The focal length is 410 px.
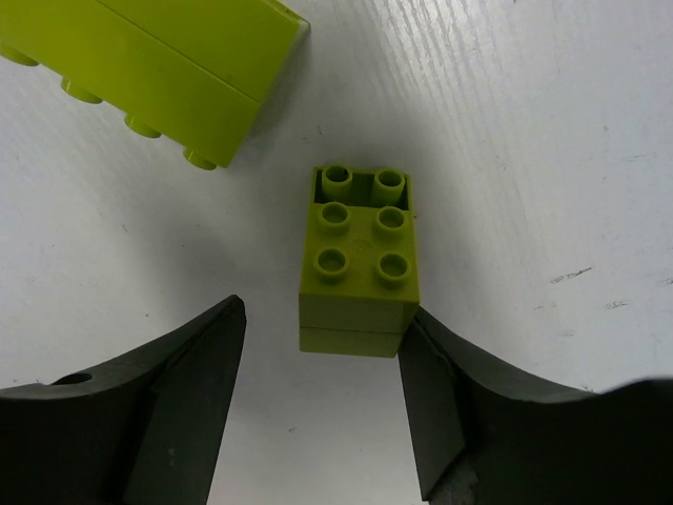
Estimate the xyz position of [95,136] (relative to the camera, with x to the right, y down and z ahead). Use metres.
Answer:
(-0.078, -0.040, 0.132)

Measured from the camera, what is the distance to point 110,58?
3.62 inches

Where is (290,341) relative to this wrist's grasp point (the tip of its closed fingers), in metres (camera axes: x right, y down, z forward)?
(-0.013, 0.018, 0.023)

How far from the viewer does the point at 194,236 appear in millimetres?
149

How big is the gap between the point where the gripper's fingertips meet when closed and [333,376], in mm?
49

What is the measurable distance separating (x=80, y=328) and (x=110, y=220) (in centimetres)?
5.6

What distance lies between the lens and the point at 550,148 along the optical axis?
0.13 m

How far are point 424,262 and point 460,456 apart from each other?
89 millimetres

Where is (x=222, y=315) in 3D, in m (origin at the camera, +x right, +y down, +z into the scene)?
(-0.034, 0.017, 0.122)

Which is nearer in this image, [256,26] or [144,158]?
[256,26]

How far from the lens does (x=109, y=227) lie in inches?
5.83

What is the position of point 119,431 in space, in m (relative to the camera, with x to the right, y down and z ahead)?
(-0.034, 0.027, 0.064)

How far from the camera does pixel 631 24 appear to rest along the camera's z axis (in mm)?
115

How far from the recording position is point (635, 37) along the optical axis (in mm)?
116

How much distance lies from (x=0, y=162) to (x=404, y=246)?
0.448 feet

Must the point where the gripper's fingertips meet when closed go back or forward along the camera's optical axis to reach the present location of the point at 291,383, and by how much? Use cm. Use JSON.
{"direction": "forward", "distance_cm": 3.6}

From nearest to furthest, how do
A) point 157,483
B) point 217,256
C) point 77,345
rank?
point 157,483, point 217,256, point 77,345

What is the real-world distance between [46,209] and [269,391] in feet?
0.38

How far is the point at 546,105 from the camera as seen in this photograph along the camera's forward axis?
0.13 m

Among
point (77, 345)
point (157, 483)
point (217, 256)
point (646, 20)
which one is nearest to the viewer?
point (157, 483)

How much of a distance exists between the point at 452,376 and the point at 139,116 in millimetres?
92

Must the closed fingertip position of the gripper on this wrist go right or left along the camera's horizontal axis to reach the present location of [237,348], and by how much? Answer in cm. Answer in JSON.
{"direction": "left", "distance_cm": 2.7}

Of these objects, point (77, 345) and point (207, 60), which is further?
point (77, 345)

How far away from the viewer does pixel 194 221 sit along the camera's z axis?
5.77 inches

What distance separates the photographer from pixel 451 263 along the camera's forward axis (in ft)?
0.51

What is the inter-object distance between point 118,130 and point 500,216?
131 mm
